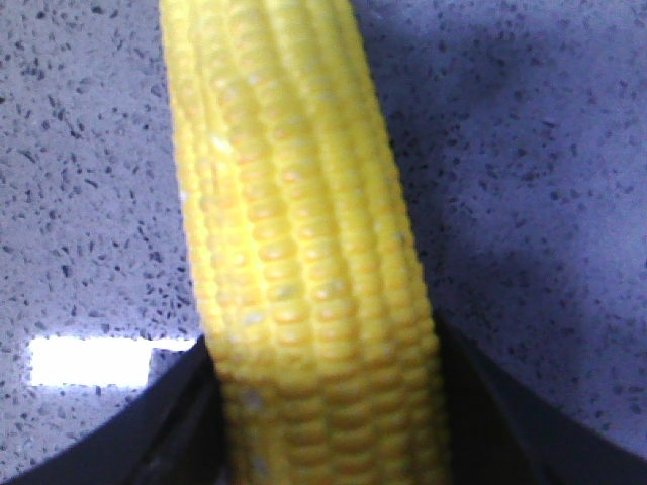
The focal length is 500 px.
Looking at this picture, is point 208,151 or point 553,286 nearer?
point 208,151

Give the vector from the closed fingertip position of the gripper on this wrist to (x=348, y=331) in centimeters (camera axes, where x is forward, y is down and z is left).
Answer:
(-3.3, -1.5, -0.2)

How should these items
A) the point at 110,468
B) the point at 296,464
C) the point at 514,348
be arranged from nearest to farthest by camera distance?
the point at 110,468
the point at 296,464
the point at 514,348

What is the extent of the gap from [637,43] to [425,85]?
6.0cm

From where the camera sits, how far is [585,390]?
13.7 cm

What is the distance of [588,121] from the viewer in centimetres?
13.8

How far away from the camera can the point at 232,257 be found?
0.09m

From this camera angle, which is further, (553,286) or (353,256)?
(553,286)

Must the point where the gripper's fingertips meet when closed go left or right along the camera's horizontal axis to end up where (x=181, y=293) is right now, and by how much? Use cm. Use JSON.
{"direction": "left", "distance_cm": 4.1}

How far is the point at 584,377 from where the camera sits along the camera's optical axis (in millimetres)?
137

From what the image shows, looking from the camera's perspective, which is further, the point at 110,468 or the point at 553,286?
the point at 553,286

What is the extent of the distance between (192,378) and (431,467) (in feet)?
0.14

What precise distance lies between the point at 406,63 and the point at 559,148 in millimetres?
48

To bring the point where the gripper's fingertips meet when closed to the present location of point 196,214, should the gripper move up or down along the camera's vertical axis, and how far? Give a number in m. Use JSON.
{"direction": "up", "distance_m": 0.035}

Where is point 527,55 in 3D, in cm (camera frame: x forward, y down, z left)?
(13.8, -4.8, -5.7)

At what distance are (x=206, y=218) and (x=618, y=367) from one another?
119mm

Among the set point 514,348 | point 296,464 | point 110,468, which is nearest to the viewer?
point 110,468

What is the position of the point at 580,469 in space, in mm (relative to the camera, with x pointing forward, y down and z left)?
(61, 29, -32)

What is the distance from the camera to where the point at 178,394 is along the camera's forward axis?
80 millimetres

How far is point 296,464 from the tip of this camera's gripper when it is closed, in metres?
0.03

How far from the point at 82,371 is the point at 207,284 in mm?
69

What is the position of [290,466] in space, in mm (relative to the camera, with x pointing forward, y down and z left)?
(85, 40, 5)

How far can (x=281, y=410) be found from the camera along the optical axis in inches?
3.33

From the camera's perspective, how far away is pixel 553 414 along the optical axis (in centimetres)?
7.3

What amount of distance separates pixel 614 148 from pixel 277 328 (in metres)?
0.11

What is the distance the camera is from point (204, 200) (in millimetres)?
91

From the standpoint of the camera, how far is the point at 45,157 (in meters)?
0.14
